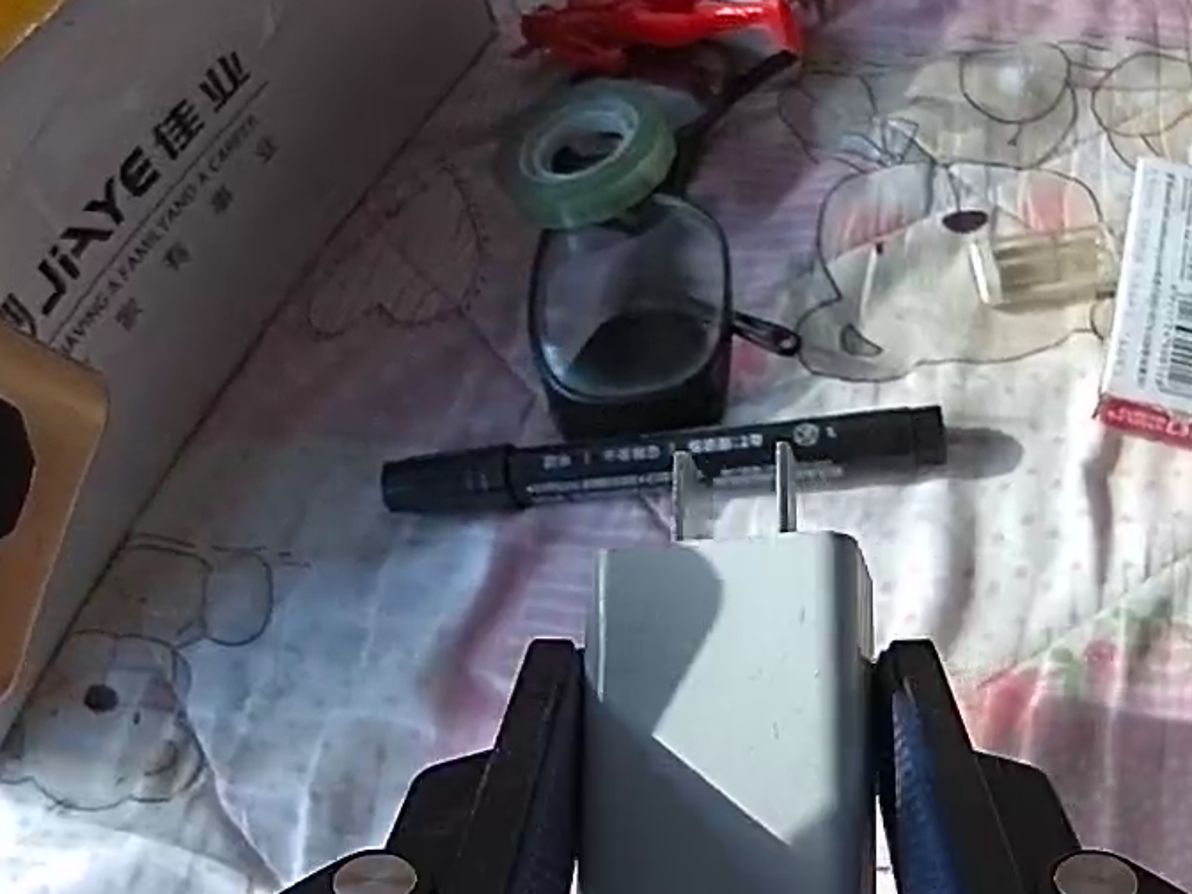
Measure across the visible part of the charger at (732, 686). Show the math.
Physical size ≈ 2.9 cm
Edge pixels: (588, 686), (868, 686)
Size in pixels = 868 - 588 = 280 px
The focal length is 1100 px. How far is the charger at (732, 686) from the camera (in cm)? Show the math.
Depth = focal length * physical size / size in pixels = 1100 * 2.9 / 280 = 11.4 cm
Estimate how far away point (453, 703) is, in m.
0.234
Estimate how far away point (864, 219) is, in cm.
29.1
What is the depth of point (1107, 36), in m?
0.318
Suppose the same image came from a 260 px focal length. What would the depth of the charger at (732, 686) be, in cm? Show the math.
Depth = focal length * physical size / size in pixels = 260 * 2.9 / 280 = 2.7 cm
